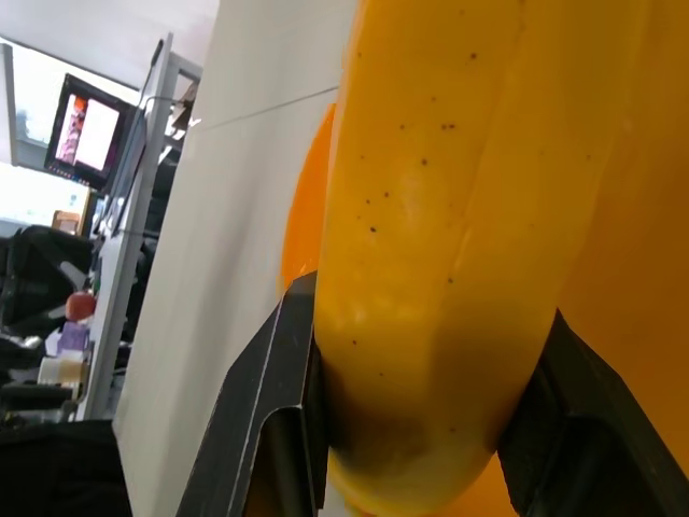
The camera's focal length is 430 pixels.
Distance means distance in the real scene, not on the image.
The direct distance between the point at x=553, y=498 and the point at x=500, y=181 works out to 4.7 cm.
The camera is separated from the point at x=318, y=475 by 6.3 cm.
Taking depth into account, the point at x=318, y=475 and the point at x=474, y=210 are 4.4 cm apart.
